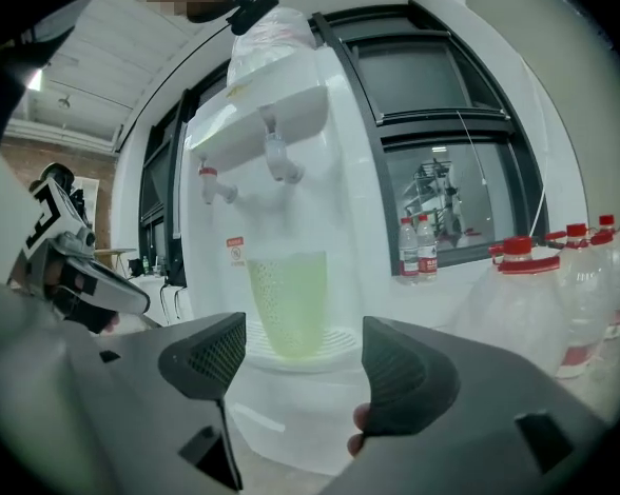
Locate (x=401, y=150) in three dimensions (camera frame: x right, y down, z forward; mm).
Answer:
(476, -496, 679)

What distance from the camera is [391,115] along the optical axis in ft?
1.906

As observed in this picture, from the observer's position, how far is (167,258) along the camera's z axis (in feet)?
3.734

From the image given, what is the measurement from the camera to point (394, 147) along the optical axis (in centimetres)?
66.2

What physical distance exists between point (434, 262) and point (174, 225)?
1.842 m

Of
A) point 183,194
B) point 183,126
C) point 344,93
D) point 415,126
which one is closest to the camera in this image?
point 344,93

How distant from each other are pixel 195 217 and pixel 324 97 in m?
0.259

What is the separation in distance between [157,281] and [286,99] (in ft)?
5.174

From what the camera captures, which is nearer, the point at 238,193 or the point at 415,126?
the point at 238,193

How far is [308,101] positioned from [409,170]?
0.776 meters

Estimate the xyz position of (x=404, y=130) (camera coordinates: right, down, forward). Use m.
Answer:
(0.452, -0.546, 0.581)

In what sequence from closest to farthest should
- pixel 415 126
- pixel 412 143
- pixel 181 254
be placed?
1. pixel 415 126
2. pixel 412 143
3. pixel 181 254

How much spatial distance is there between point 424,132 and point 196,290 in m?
1.006

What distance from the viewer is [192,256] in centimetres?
22.0

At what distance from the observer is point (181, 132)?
1179 millimetres

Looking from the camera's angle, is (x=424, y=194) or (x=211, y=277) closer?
(x=211, y=277)

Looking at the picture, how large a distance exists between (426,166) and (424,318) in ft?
2.380

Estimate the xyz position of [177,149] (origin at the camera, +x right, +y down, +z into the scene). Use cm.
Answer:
(-137.6, -101.7, 118.0)

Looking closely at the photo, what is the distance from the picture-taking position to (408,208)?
72.2cm

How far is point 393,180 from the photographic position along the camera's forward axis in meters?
0.717

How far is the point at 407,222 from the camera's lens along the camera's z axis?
490 millimetres

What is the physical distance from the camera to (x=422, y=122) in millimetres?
546

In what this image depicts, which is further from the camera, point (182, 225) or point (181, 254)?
point (181, 254)
